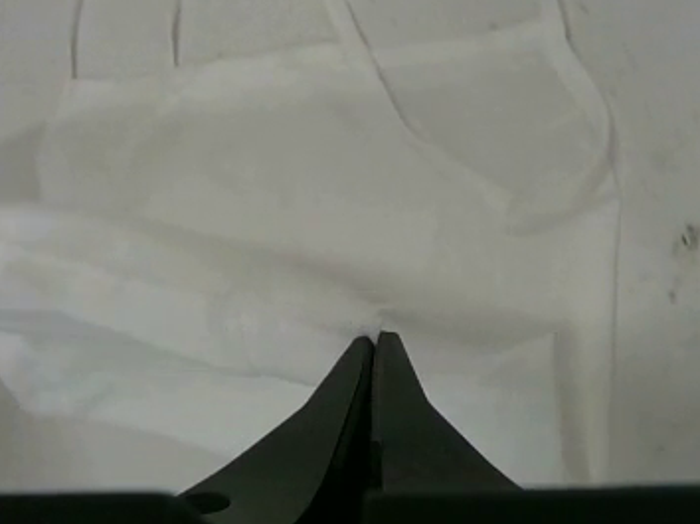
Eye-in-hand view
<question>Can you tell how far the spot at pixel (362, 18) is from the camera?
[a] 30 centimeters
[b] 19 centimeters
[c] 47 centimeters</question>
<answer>a</answer>
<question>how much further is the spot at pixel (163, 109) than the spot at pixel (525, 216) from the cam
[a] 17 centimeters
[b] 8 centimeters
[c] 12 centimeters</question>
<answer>c</answer>
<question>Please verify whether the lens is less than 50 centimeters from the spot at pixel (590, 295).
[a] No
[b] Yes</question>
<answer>b</answer>
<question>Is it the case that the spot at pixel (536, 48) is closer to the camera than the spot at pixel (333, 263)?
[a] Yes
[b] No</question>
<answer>a</answer>
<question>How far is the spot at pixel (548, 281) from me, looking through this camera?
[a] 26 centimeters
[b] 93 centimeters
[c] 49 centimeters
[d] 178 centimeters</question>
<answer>a</answer>
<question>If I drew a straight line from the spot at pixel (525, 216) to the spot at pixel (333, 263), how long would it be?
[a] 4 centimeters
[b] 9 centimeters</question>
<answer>b</answer>
